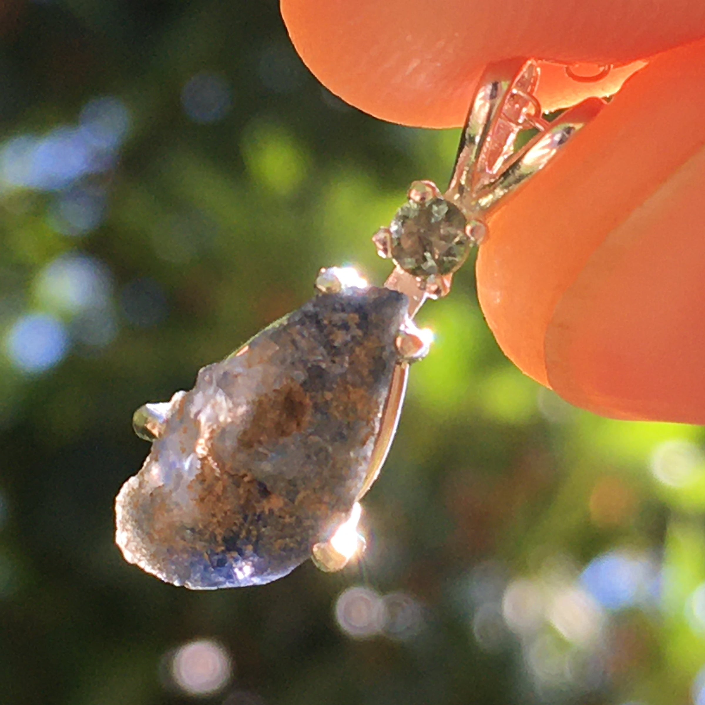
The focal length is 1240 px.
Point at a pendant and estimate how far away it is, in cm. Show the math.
Position in the image: (323, 382)
Opposite edges: (166, 581), (534, 65)
Span in pixels = √((534 − 166)² + (581 − 65)²) = 634 px
Actual span ≈ 2.1 cm
Depth = focal length × actual span ÷ span in pixels = 1240 × 2.1 ÷ 634 = 4.1 cm
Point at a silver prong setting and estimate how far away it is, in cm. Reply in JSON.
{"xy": [413, 342], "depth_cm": 4.2}
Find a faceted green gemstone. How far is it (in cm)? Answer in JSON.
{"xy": [429, 238], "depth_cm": 4.4}
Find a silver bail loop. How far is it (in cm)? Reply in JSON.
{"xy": [502, 134], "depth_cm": 4.3}
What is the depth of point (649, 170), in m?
0.039
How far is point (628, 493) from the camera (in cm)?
6.1
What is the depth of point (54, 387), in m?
0.062
